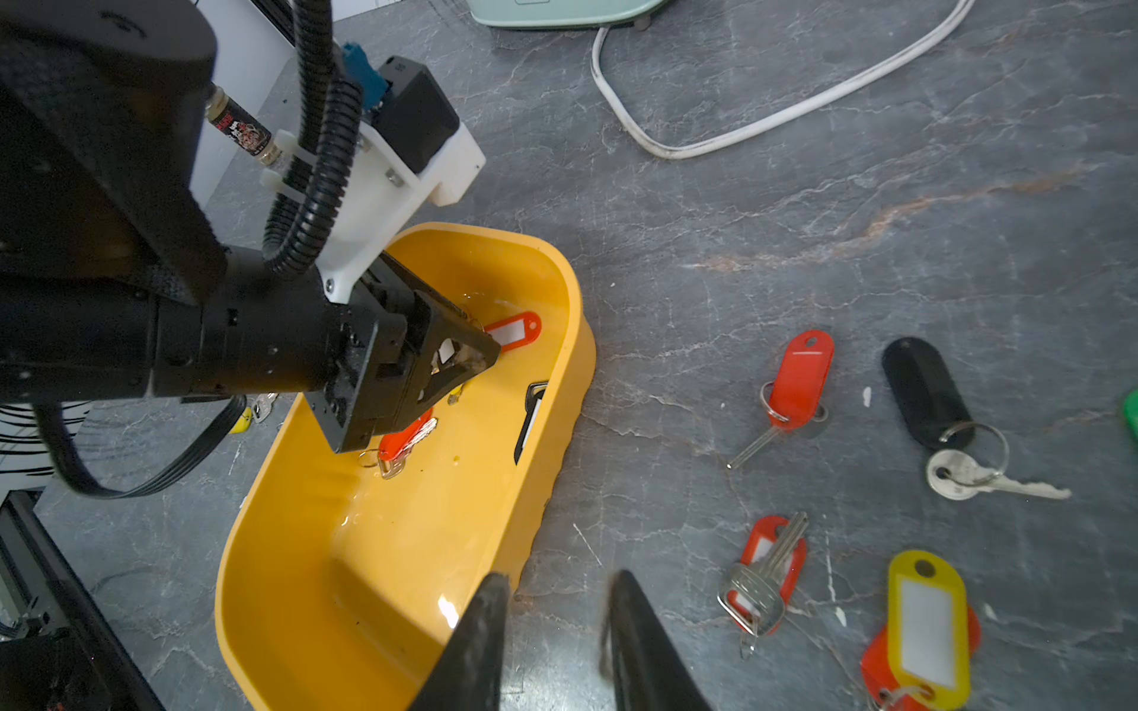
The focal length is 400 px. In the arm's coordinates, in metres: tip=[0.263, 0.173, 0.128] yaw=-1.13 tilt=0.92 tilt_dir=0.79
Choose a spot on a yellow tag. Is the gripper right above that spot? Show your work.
Yellow tag: at (926, 586)
Where the gripper would land: (658, 552)
Error right in the picture: about 0.103 m
Error up in the picture: about -0.007 m
Picture right, in the arm's axes = (cos(yaw), sin(yaw)) = (cos(-1.13), sin(-1.13)) = (0.427, -0.904)
Picture up, in the arm's axes = (-sin(yaw), cos(yaw)) = (0.904, 0.427)
Move = error right * picture right + error up * picture up = 0.103 * (0.427, -0.904) + (-0.007) * (0.904, 0.427) = (0.038, -0.096) m
Goal = tip + move = (0.263, 0.173) + (0.038, -0.096) = (0.301, 0.077) m
Length of the move = sqrt(0.038^2 + (-0.096)^2) = 0.103 m
Lined up (within 0.02 m)? 0.103 >= 0.02, so no
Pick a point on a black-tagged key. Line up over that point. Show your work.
Black-tagged key: at (922, 386)
Where the gripper would land: (658, 552)
Error right in the picture: about 0.122 m
Error up in the picture: about 0.066 m
Picture right, in the arm's axes = (cos(yaw), sin(yaw)) = (cos(-1.13), sin(-1.13)) = (0.427, -0.904)
Picture up, in the arm's axes = (-sin(yaw), cos(yaw)) = (0.904, 0.427)
Move = error right * picture right + error up * picture up = 0.122 * (0.427, -0.904) + 0.066 * (0.904, 0.427) = (0.112, -0.082) m
Goal = tip + move = (0.263, 0.173) + (0.112, -0.082) = (0.375, 0.091) m
Length of the move = sqrt(0.112^2 + (-0.082)^2) = 0.139 m
Lined up to begin with (within 0.02 m)? 0.139 >= 0.02, so no
